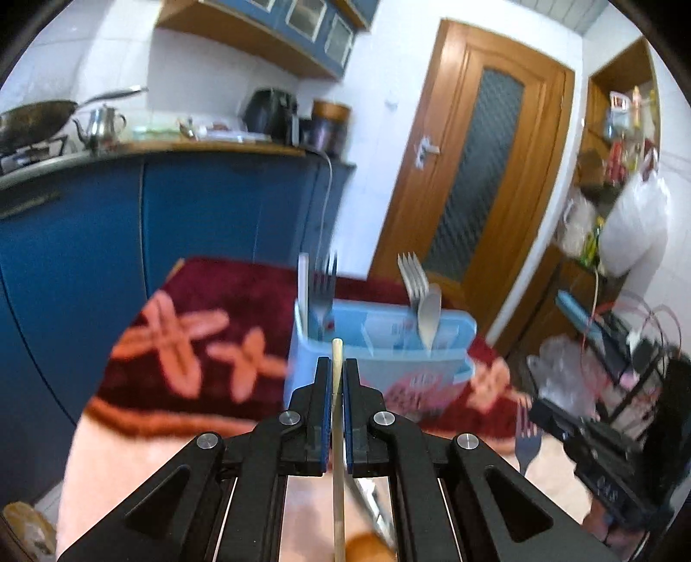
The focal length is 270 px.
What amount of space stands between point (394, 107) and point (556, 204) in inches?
41.63

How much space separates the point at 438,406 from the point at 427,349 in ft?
0.225

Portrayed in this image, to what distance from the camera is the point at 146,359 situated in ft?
0.748

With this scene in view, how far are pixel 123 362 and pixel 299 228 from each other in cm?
108.3

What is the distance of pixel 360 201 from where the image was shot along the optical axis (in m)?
1.513

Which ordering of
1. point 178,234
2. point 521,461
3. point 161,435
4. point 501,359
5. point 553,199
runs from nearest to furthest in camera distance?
1. point 161,435
2. point 521,461
3. point 501,359
4. point 178,234
5. point 553,199

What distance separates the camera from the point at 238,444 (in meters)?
0.070

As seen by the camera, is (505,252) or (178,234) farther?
(505,252)

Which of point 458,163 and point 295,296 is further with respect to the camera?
point 458,163

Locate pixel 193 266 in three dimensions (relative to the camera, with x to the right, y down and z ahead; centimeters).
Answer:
(-25.4, -5.2, 41.1)

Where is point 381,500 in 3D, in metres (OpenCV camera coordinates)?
(0.035, 0.172, 0.174)

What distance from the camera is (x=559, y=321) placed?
64.8 cm

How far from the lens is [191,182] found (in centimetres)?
56.0

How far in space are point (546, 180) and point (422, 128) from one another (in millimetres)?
745

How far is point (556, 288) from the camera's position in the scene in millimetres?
513

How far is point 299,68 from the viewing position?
1.093 metres

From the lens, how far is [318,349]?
0.590ft
